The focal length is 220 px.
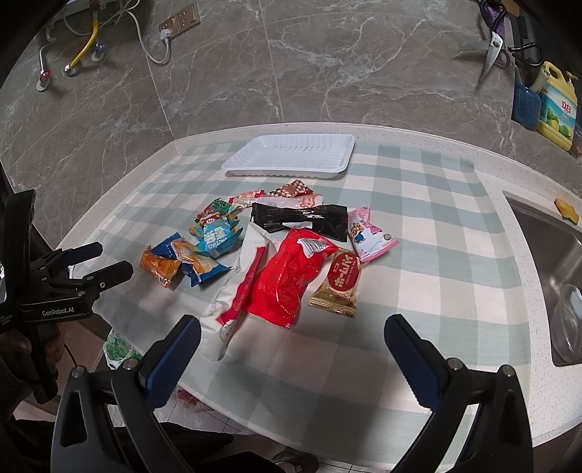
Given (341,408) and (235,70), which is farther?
(235,70)

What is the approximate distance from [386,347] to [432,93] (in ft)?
1.71

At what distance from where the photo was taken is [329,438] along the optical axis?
134mm

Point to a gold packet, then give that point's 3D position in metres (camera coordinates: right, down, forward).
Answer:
(339, 284), at (0.053, 0.051, 0.232)

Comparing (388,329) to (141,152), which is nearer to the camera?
(388,329)

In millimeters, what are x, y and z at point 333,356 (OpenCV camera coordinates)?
(42, 118, 194)

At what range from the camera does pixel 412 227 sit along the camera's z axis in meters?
0.30

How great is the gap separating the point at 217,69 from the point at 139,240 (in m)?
0.51

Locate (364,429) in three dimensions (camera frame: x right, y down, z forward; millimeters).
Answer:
(67, 171, 135)

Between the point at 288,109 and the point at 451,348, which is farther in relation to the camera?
the point at 288,109

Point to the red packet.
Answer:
(287,277)

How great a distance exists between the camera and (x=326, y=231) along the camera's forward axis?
11.76 inches

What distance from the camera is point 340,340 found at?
0.673 ft

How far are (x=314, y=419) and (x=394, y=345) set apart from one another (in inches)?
5.19

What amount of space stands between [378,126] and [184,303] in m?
0.55

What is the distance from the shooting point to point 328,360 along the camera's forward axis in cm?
19.2

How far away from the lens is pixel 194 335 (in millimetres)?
92

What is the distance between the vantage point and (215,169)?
1.798 ft

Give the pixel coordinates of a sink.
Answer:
(556, 277)

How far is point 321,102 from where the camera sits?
48.4cm
